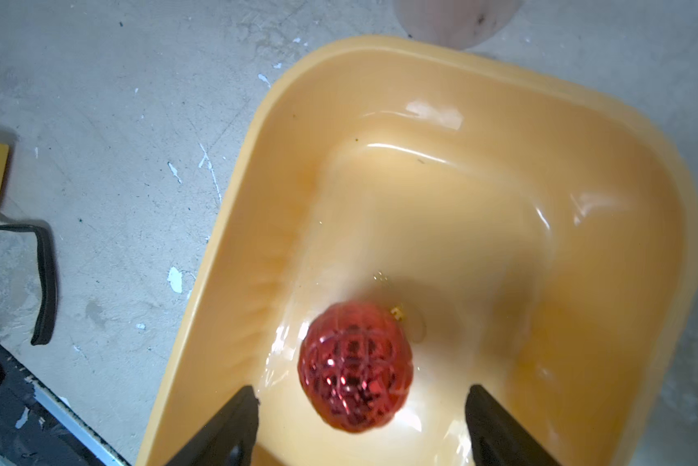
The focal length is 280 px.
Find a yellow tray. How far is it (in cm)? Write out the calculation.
Location: (606, 179)
Edge pixels: (210, 238), (659, 388)
Apparent size = √((659 − 210)² + (388 − 238)²) = 473 px
True size ≈ 16.9 cm
Depth = focal length × true size / apparent size = 280 × 16.9 / 473 = 10.0 cm
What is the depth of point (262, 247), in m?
0.154
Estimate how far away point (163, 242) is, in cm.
19.9
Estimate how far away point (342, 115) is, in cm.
15.0
